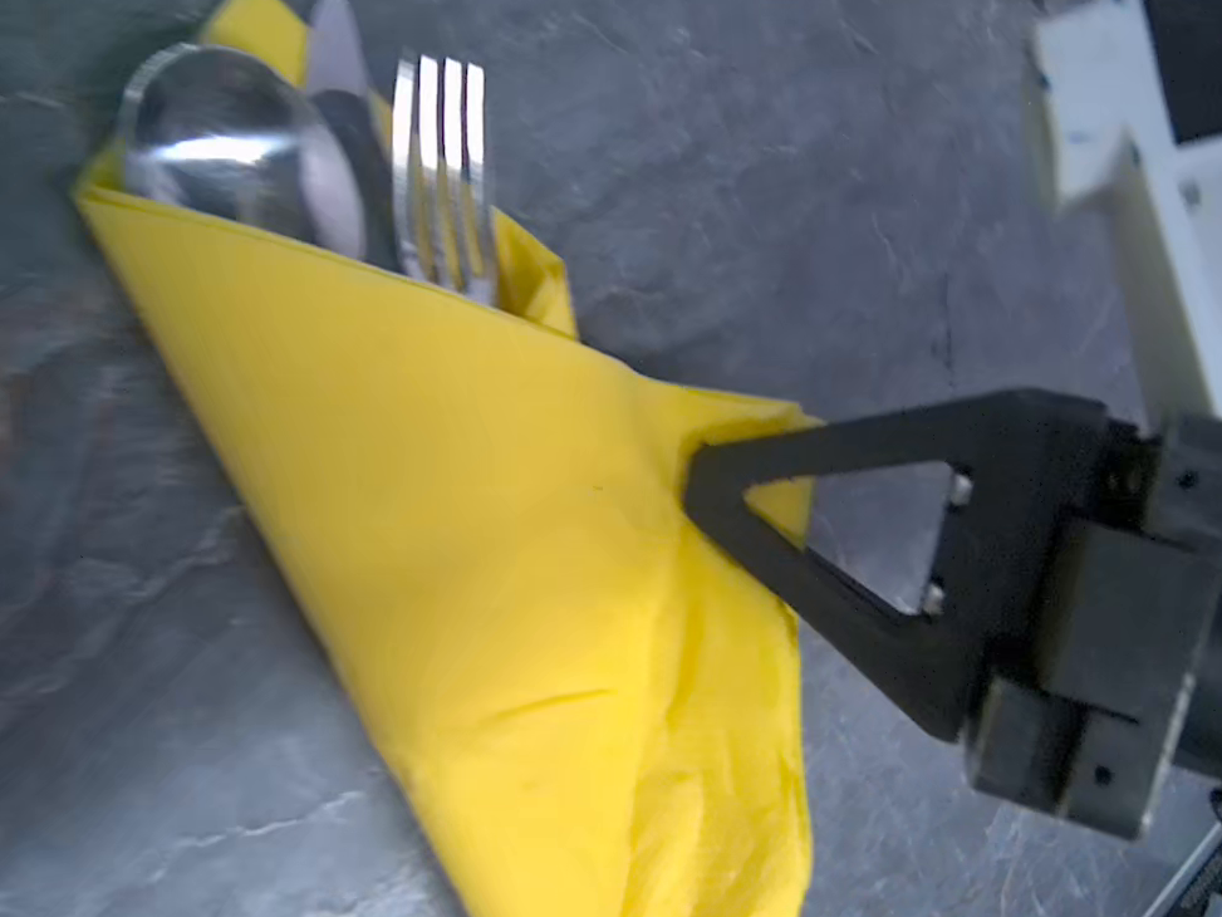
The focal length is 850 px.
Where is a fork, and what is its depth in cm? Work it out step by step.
Pixel: (437, 93)
Opposite edges: (392, 186), (487, 179)
Size in pixels = √((487 − 392)² + (186 − 179)²) = 95 px
Actual size ≈ 1.9 cm
Depth = focal length × actual size ÷ size in pixels = 850 × 1.9 ÷ 95 = 17.0 cm
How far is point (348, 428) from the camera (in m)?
0.15
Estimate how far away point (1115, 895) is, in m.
0.35
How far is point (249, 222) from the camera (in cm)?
15.0
